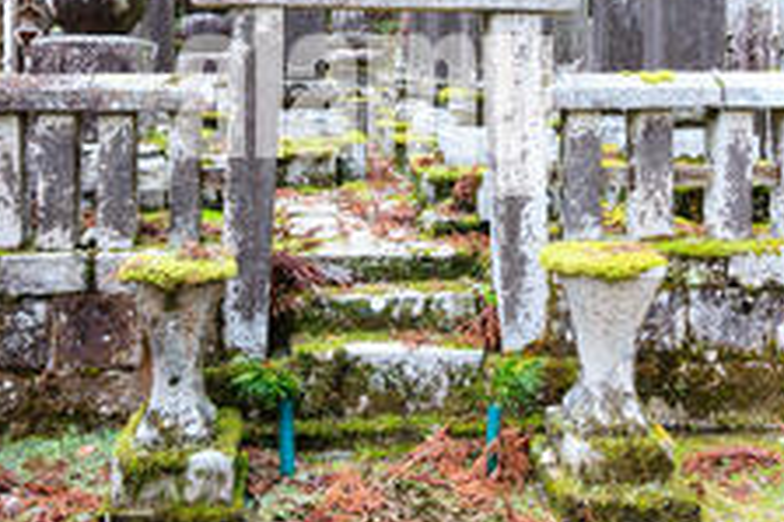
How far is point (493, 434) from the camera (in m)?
3.566
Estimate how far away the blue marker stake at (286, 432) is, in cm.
354.1
